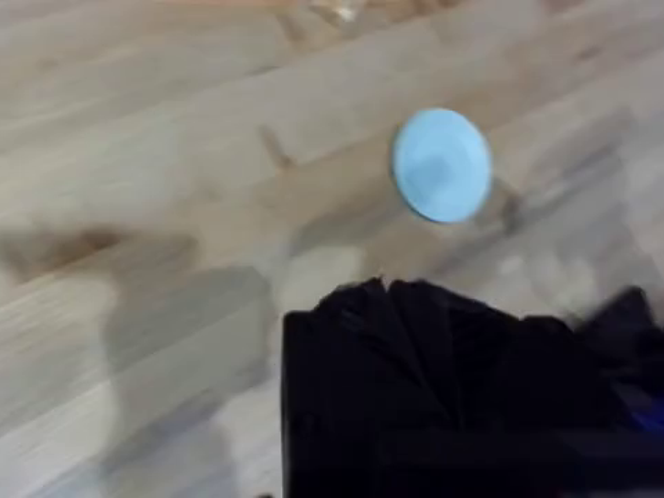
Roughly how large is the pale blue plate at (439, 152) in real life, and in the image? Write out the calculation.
Physical size ≈ 11.2 cm
Edges: (441, 109), (441, 222)
Size in pixels = 222 - 109 = 113 px
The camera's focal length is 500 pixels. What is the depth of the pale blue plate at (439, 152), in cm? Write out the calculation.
Distance from the camera = focal length × physical size / size in pixels = 500 × 11.2 / 113 = 49.6 cm
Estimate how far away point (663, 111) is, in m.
0.634
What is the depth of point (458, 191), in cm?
50.6
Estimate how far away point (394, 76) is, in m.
0.494
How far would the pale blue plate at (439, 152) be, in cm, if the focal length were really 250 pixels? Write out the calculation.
Distance from the camera = focal length × physical size / size in pixels = 250 × 11.2 / 113 = 24.8 cm
